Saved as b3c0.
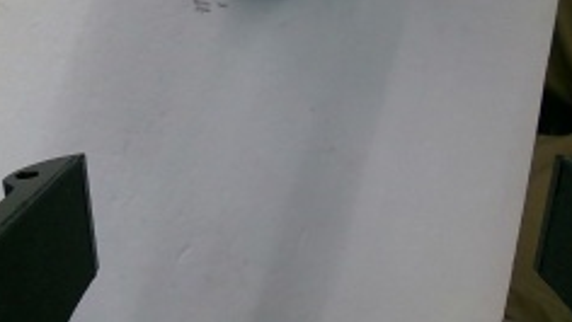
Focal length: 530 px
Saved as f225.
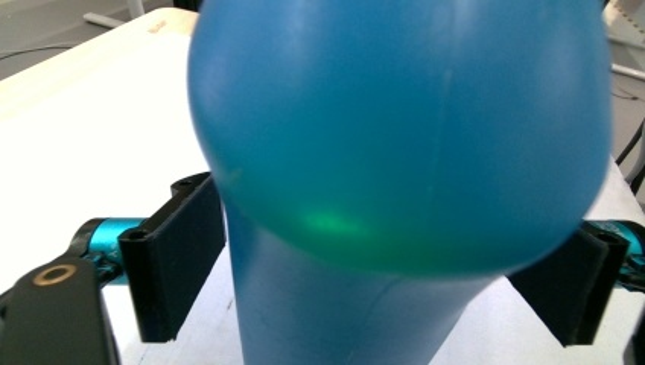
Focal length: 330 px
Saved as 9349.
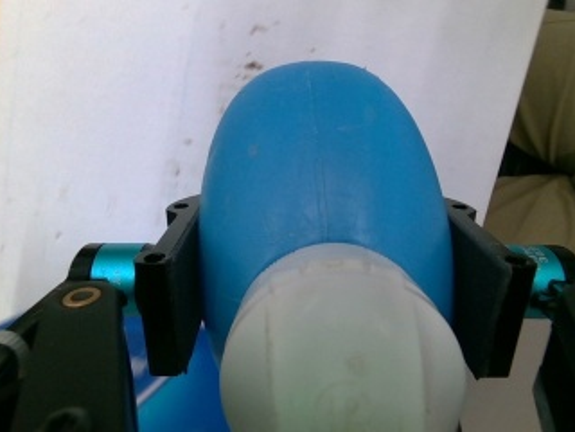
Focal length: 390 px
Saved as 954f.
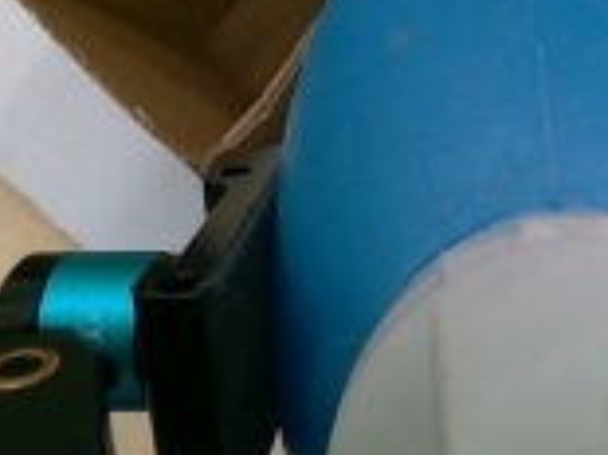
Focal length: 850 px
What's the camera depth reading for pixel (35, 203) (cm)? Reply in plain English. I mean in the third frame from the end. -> Relative to the camera, pixel (35, 203) sits at a depth of 20.6 centimetres.
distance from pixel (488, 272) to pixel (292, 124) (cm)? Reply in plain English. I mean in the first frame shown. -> Measured in 3D, the distance from pixel (488, 272) to pixel (292, 124) is 10.7 centimetres.
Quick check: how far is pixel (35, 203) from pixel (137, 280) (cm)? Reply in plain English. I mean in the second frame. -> Measured point to point, pixel (35, 203) and pixel (137, 280) are 19.9 centimetres apart.
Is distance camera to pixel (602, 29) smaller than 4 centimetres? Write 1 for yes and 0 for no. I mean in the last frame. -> 0
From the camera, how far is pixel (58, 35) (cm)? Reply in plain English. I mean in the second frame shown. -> By my estimate, pixel (58, 35) is 171.9 centimetres from the camera.
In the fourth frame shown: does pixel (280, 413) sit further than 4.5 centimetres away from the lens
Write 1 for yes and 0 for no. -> 1
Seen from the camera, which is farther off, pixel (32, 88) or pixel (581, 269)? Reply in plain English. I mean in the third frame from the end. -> Between pixel (581, 269) and pixel (32, 88), the one that lies farther from the camera is pixel (32, 88).
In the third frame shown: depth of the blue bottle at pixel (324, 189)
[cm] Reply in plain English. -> The z-distance from the camera to the blue bottle at pixel (324, 189) is 8.3 centimetres.
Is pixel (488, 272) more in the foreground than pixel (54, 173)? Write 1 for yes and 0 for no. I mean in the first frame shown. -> 0
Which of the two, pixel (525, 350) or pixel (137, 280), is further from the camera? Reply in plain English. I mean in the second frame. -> Between pixel (525, 350) and pixel (137, 280), the greater distance from the camera belongs to pixel (525, 350).
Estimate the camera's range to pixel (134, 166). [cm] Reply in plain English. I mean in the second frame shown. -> The camera depth at pixel (134, 166) is 23.7 centimetres.
